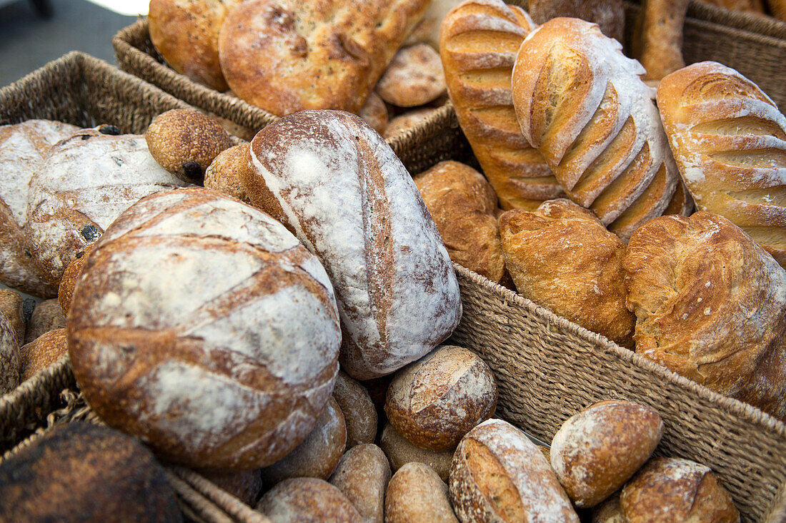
**What's the depth to the spot at pixel x=304, y=171?**
Maybe 65.1 centimetres.

**What's the depth to the oval white loaf @ x=204, y=332?**
Maybe 52.1 centimetres.

**What's the depth to the elongated bread loaf @ x=359, y=235?**
Maybe 65.5 centimetres.

**What's the depth to the spot at pixel x=113, y=420?**
Maybe 52.7 centimetres.

